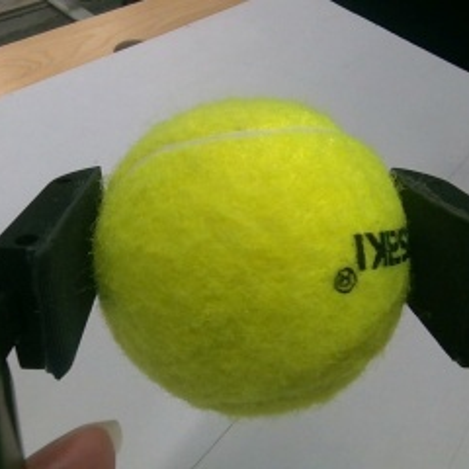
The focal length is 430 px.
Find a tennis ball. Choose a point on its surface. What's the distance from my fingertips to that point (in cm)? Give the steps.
Where the fingertips would meet: at (235, 216), depth: about 10.8 cm
Tennis ball: at (253, 264), depth: about 7.5 cm
Forward = object depth - fingertip depth = 7.5 - 10.8 = -3.3 cm
Right of the fingertips: about 0.2 cm
Down from the fingertips: about 1.0 cm
Total distance = sqrt(forward^2 + right^2 + down^2) = sqrt((-3.3)^2 + 0.2^2 + 1.0^2) = 3.5 cm
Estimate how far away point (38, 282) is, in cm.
7.5
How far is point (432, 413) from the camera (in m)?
0.229
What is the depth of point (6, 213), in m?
0.273
